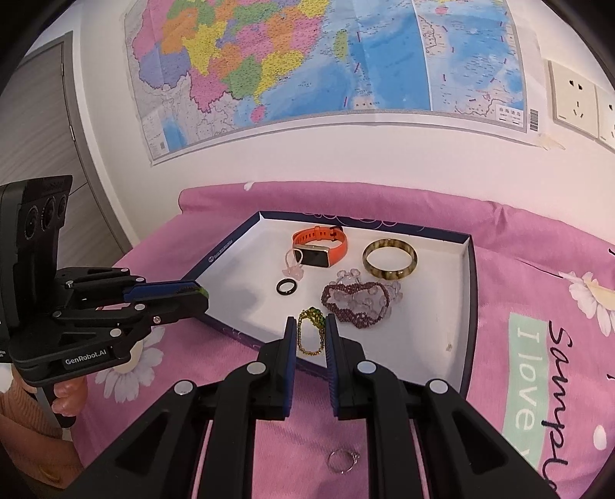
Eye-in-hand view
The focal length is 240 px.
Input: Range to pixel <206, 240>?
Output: 38.0 cm
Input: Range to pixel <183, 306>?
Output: 14.0 cm
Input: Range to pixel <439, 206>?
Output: 27.6 cm
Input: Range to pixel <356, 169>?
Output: 33.0 cm
